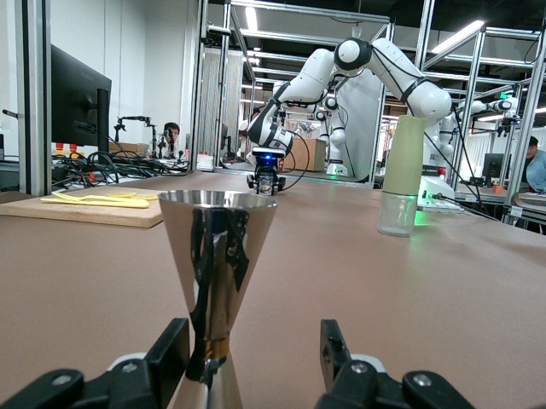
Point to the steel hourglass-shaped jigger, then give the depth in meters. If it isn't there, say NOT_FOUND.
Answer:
217,256, 0.116 m
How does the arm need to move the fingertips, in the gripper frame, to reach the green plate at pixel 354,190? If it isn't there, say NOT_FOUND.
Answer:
NOT_FOUND
